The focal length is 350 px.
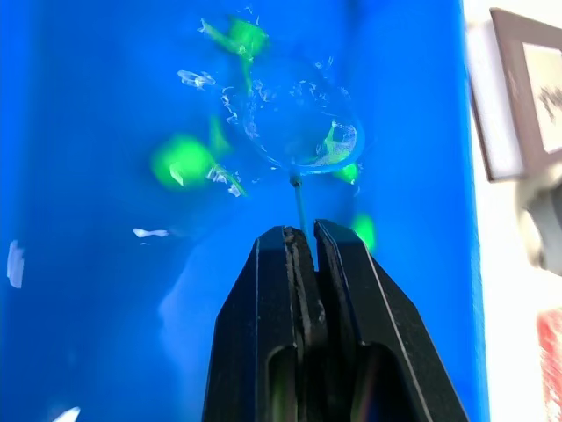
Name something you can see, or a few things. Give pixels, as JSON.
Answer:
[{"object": "net", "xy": [302, 132]}]

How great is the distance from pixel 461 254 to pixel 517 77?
24.4cm

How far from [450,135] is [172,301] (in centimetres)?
14.5

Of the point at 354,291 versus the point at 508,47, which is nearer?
the point at 354,291

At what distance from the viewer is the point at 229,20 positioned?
0.578 feet

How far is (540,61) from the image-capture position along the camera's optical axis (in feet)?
1.062

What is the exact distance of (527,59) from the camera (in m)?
0.312

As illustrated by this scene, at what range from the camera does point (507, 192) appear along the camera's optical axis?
29.1cm

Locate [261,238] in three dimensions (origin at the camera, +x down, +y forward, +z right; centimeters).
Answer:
(0.7, 8.0, -0.5)

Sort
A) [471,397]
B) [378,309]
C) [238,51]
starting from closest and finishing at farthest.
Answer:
1. [378,309]
2. [471,397]
3. [238,51]

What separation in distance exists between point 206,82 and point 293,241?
11.8 centimetres

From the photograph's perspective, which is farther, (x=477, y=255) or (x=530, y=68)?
(x=530, y=68)

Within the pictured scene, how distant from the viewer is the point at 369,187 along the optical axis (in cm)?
19.1

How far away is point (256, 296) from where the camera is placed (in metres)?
0.063

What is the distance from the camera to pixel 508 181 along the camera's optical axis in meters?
0.291

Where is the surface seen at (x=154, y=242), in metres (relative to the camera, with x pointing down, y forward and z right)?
(0.014, 0.146, -0.054)

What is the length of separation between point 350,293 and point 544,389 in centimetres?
32.3

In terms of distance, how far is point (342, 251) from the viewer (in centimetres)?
7.2
